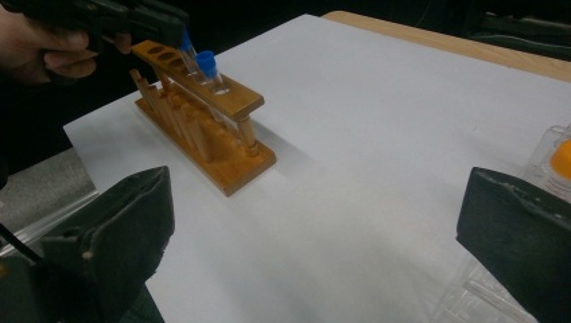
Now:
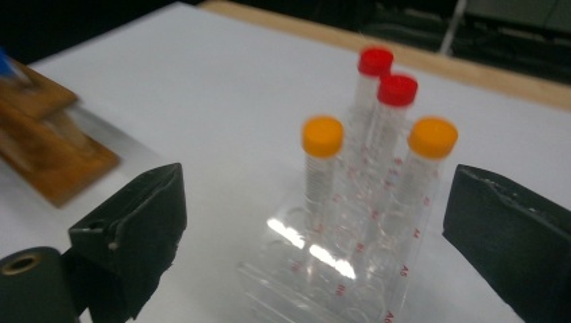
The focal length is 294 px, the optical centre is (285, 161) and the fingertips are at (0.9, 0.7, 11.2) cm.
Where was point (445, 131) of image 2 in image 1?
out of view
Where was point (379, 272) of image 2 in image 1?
out of view
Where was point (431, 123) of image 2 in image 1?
out of view
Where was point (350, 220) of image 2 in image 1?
out of view
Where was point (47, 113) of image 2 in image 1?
[239, 110]
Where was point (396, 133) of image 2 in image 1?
out of view
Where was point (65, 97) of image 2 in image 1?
[250, 97]
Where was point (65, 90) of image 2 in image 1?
[250, 91]
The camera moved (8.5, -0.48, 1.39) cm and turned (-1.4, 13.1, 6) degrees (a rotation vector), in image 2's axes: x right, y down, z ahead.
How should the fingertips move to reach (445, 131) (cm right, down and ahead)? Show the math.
Match in image 1: out of view, so can't triangulate
Depth ≈ 14.0 cm
Right of the camera = (x - centre x) × depth / focal length = (445 - 285) × 14.0 / 294 = 7.6 cm
Down from the camera = (y - centre y) × depth / focal length = (131 - 161) × 14.0 / 294 = -1.4 cm
Offset = (right, down, depth) - fingertips = (7.6, -1.4, 14.0) - (0.9, 0.7, 11.2) = (6.7, -2.1, 2.8) cm
Between the fingers? no
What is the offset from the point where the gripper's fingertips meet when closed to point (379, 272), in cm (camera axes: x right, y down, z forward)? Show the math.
Match in image 1: out of view, so can't triangulate
Depth ≈ 14.7 cm
Right of the camera = (x - centre x) × depth / focal length = (379 - 285) × 14.7 / 294 = 4.7 cm
Down from the camera = (y - centre y) × depth / focal length = (272 - 161) × 14.7 / 294 = 5.5 cm
Offset = (right, down, depth) - fingertips = (4.7, 5.5, 14.7) - (0.9, 0.7, 11.2) = (3.8, 4.8, 3.5) cm
Between the fingers? no
